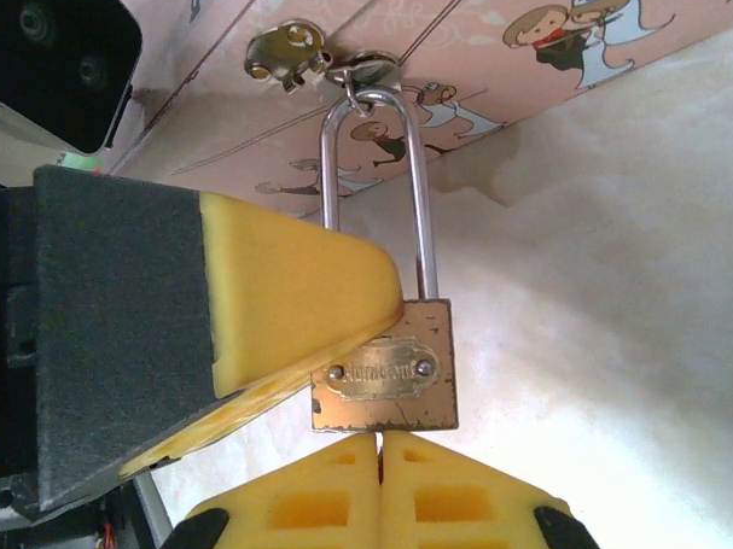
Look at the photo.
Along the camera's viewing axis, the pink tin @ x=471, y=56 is 0.104m out.
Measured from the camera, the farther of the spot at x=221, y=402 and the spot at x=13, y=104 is the spot at x=13, y=104.
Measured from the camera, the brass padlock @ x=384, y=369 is 0.093m away.
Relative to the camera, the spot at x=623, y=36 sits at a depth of 0.104m.
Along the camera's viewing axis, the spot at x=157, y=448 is 0.078m out.
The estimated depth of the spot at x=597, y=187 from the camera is 0.123m.
